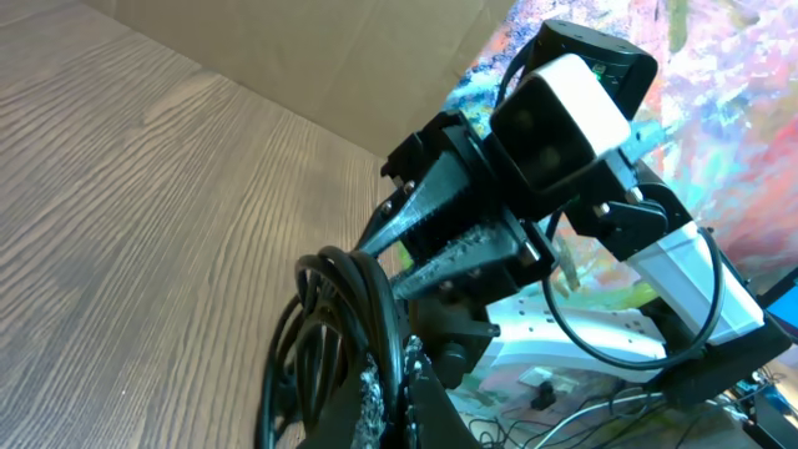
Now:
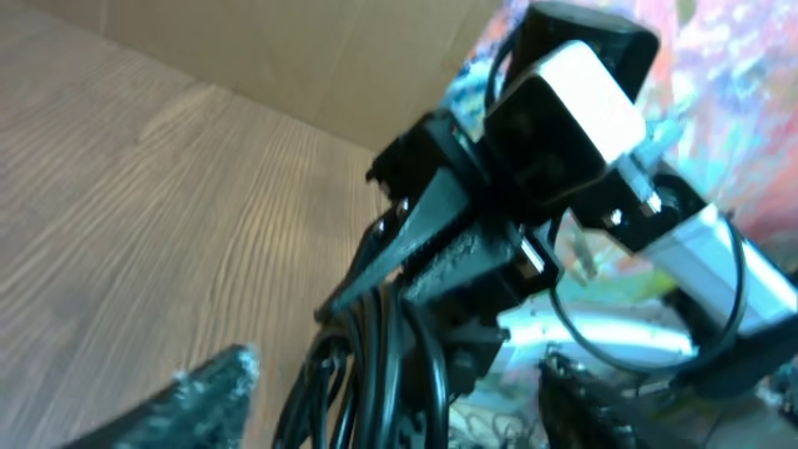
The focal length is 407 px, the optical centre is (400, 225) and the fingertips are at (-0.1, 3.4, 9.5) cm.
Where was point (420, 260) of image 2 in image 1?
[433, 240]
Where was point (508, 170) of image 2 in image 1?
[510, 162]
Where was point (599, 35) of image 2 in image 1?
[604, 55]
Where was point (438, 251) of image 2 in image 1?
[451, 237]
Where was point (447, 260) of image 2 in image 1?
[459, 244]
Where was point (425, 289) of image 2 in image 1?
[437, 268]
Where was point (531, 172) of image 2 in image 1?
[531, 164]
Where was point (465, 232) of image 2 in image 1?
[476, 225]
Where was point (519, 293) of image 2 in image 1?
[517, 283]
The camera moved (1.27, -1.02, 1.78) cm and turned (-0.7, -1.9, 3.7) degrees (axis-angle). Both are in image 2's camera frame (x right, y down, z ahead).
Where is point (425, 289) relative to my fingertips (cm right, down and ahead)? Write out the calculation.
In image 1: (437, 268)
Lens distortion: small
Without the rotation = (437, 268) rotated by (0.7, 1.9, -3.7) degrees = (453, 260)
Parallax in y = 260 - 289 = -29 px
Pixels from centre = 260 - 225 = 35 px
Depth = (focal length * move down - pixels from centre * move ahead) / parallax = (407 * (-1.02) - 35 * 1.78) / (-29) = (-415.14 - 62.3) / (-29) = -477.44 / (-29) = 16.5 cm
Right of the camera = (x - centre x) * depth / focal length = (425 - 400) * 16.5 / 407 = 1.0 cm
Down from the camera = (y - centre y) * depth / focal length = (289 - 225) * 16.5 / 407 = 2.6 cm
From the fingertips = (right, down, depth) - fingertips = (1.0, 2.6, 16.5) - (-0.1, 3.4, 9.5) = (1.1, -0.8, 7.0) cm
Between the fingers? no
